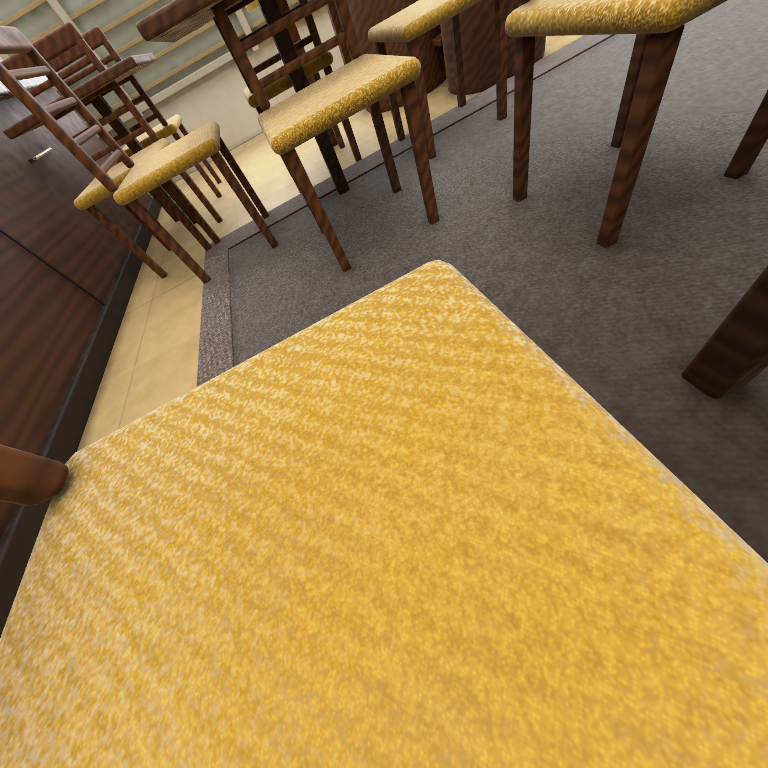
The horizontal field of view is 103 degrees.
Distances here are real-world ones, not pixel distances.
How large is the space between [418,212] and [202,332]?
39.82 inches

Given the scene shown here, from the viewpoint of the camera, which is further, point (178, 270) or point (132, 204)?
point (178, 270)

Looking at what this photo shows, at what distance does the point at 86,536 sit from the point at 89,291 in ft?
6.288

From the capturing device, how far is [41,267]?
1363 millimetres

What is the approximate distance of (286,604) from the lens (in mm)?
169

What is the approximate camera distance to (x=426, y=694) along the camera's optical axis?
0.131m

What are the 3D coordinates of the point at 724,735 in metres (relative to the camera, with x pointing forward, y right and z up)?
(0.102, 0.115, -0.119)

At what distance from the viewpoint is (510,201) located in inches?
42.16

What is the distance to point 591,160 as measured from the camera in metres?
1.050

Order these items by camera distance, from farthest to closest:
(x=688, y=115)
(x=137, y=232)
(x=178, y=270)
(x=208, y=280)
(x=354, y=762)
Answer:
(x=137, y=232)
(x=178, y=270)
(x=208, y=280)
(x=688, y=115)
(x=354, y=762)

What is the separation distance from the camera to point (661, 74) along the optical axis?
1.790 feet

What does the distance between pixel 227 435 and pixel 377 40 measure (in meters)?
1.900

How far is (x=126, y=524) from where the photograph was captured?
0.779 feet

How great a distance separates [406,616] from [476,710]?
4.1cm

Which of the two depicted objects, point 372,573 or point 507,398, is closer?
point 372,573

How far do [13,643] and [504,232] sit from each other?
1.220 m

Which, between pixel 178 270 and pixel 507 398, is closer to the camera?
pixel 507 398

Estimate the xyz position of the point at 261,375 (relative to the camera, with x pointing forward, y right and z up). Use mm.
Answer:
(284, -115, 8)

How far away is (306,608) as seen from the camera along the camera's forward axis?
164mm

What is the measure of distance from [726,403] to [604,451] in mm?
618

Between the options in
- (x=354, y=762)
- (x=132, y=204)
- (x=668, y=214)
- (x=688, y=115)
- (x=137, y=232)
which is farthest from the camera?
(x=137, y=232)

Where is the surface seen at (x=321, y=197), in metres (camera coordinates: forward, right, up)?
(1.630, -0.337, 1.006)

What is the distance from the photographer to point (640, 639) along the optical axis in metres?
0.120
